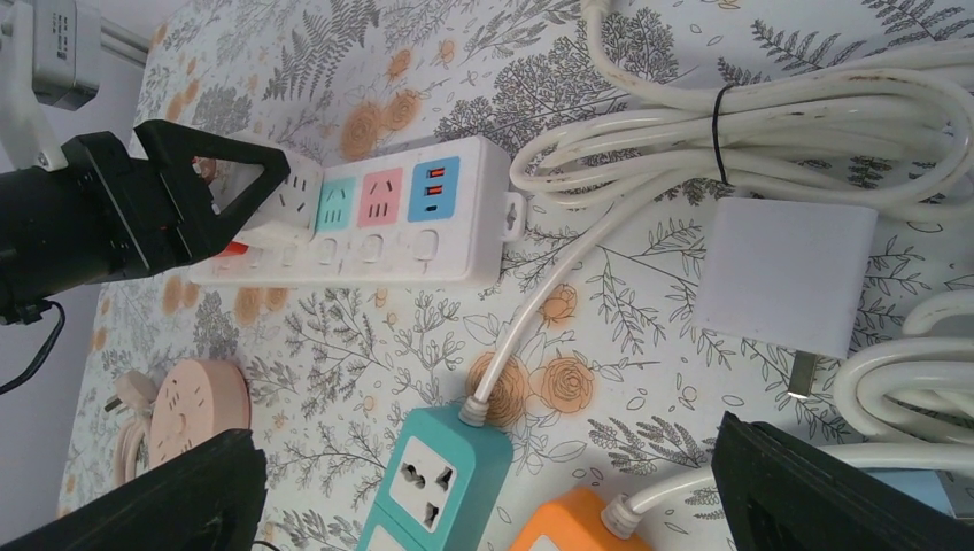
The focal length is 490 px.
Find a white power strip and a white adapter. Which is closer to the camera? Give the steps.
White power strip: pixel (410, 217), depth ≈ 27.3 cm
White adapter: pixel (779, 292), depth ≈ 16.8 cm
Compare the depths: 16.8 < 27.3
Closer to the camera: white adapter
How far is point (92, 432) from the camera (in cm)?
54.8
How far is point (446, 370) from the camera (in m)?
0.28
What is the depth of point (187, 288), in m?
0.48
